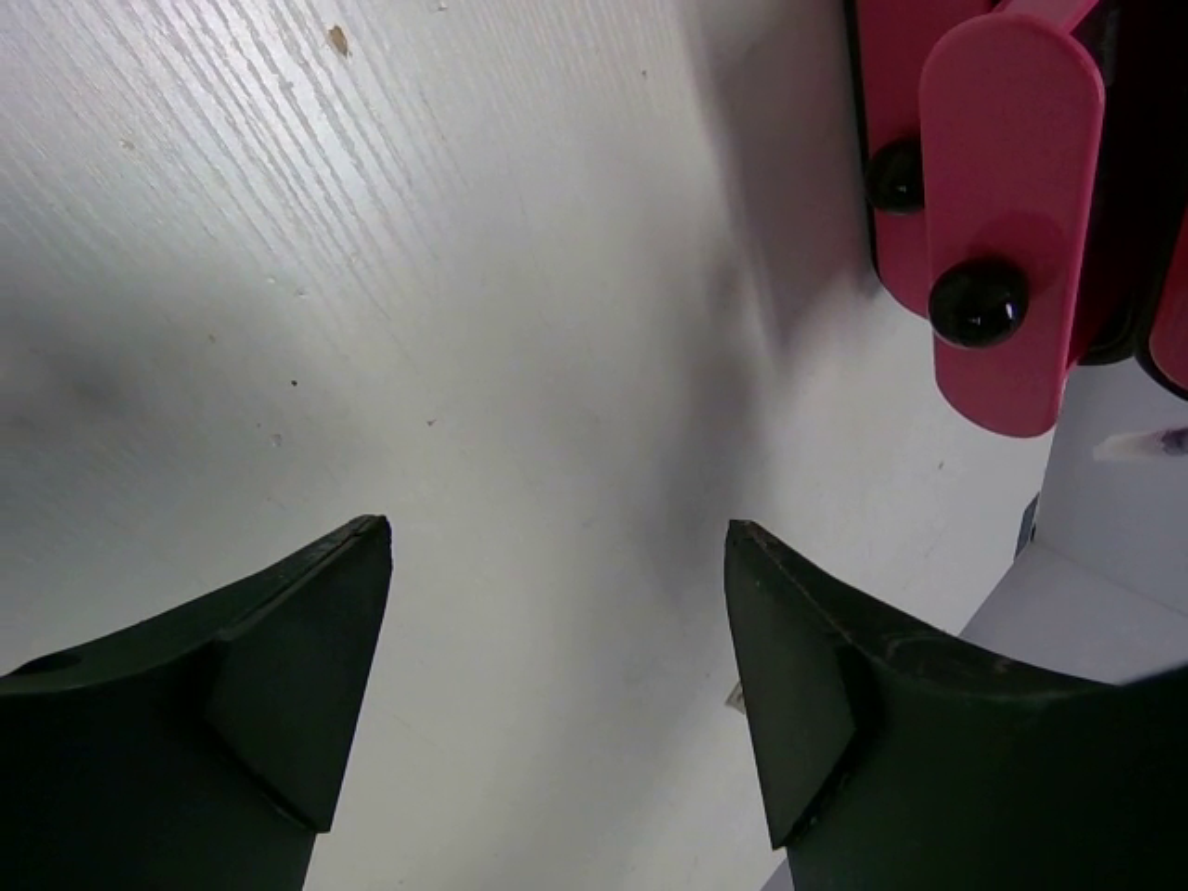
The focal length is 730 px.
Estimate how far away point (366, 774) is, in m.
0.291
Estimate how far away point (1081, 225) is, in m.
0.214
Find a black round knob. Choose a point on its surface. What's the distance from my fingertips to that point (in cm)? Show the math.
Where the fingertips would meet: pixel (553, 534), depth ≈ 14.9 cm
Black round knob: pixel (979, 297), depth ≈ 23.7 cm
Forward = object depth - fingertip depth = 23.7 - 14.9 = 8.8 cm
Right of the fingertips ≈ 13.6 cm
Down from the fingertips ≈ -6.7 cm
Straight-line distance = sqrt(forward^2 + right^2 + down^2) = sqrt(8.8^2 + 13.6^2 + (-6.7)^2) = 17.5 cm
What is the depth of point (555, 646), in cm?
33.6
